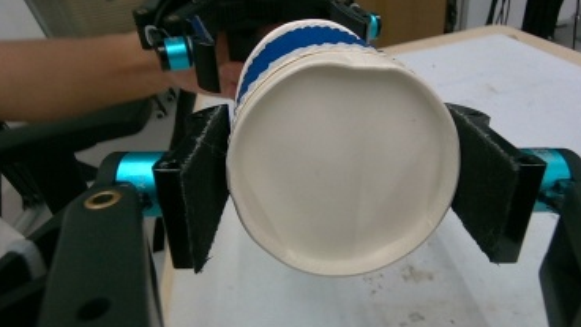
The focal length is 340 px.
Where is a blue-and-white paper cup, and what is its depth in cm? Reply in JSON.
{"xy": [344, 152], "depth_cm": 8.5}
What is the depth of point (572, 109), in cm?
36.4
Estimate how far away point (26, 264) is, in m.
0.067
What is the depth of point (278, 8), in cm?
21.6
